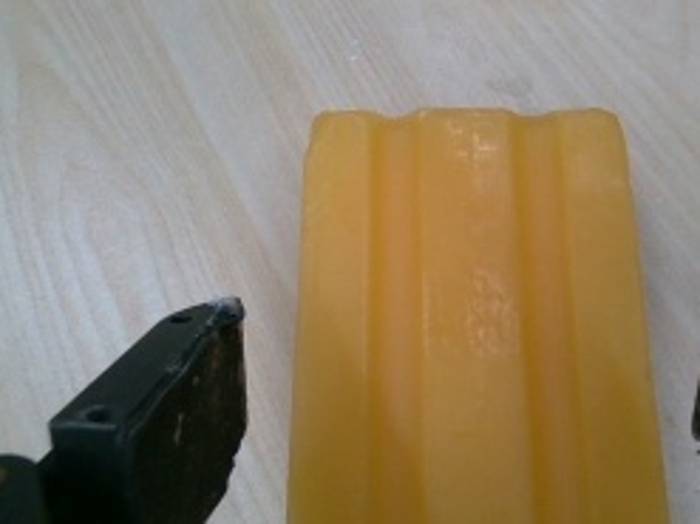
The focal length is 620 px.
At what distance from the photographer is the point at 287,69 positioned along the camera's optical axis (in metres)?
0.180

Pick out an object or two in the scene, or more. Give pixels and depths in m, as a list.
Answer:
- yellow bar (477,375): 0.119 m

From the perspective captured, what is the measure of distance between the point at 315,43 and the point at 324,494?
0.125 m

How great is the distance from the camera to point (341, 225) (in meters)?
0.131

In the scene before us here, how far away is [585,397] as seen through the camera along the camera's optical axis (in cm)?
11.5

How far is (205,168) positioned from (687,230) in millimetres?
129

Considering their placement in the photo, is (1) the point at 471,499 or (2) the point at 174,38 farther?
(2) the point at 174,38

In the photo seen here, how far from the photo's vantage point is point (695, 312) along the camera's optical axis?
0.145 metres

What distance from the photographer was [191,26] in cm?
18.8

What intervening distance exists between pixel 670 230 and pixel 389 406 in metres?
0.089

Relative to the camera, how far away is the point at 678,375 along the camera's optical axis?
141mm

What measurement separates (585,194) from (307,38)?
9.7 cm

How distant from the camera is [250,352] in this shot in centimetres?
15.7

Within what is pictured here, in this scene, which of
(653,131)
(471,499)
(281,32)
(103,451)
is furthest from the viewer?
(281,32)

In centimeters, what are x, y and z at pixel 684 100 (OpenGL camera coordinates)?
(9.2, 4.4, -16.2)

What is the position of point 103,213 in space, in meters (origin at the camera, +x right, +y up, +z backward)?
(-0.065, 0.013, -0.172)

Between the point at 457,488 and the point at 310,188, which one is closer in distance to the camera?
the point at 457,488

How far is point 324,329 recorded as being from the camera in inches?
4.92
